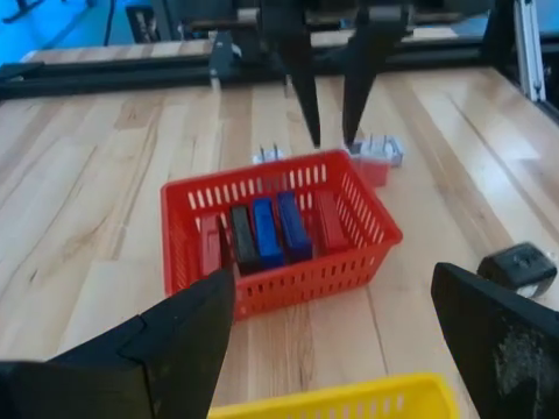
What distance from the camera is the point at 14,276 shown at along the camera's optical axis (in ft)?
1.041

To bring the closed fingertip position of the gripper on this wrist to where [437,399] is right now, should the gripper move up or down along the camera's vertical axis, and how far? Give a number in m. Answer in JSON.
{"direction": "down", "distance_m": 0.070}

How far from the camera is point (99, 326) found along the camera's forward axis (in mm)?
277

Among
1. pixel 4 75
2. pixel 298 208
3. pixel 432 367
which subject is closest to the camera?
pixel 432 367

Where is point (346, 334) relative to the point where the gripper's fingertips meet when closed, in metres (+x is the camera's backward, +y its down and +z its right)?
(-0.148, 0.066, 0.029)

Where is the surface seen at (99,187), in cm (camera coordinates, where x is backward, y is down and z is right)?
(-39.7, -2.2, -18.3)

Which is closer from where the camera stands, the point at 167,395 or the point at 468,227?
the point at 167,395

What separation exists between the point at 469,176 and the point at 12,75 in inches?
25.44

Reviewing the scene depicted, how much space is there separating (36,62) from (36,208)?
1.154ft

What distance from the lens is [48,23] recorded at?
364.4cm

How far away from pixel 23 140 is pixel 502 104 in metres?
0.603

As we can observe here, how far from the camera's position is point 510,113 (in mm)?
452

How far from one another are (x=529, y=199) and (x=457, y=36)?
382 mm

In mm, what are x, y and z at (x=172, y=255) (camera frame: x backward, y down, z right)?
(-249, 30, -69)

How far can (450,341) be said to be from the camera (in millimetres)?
93

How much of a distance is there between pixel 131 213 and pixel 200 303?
1.016 feet

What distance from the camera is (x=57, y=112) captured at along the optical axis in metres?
0.528

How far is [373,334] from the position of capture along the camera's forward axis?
25.5 cm

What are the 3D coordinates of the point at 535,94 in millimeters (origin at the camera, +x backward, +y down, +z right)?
(-469, -150, 334)

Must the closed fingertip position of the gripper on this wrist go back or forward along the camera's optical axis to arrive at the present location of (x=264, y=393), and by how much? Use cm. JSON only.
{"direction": "forward", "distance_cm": 12.3}

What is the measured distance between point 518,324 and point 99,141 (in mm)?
486

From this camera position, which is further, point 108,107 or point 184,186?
point 108,107

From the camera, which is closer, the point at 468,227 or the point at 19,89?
the point at 468,227

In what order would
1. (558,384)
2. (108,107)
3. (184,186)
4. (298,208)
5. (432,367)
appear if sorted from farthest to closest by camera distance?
(108,107)
(298,208)
(184,186)
(432,367)
(558,384)

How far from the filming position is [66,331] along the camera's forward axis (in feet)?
0.904

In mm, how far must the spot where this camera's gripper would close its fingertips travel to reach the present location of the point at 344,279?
161

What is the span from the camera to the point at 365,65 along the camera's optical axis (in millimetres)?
227
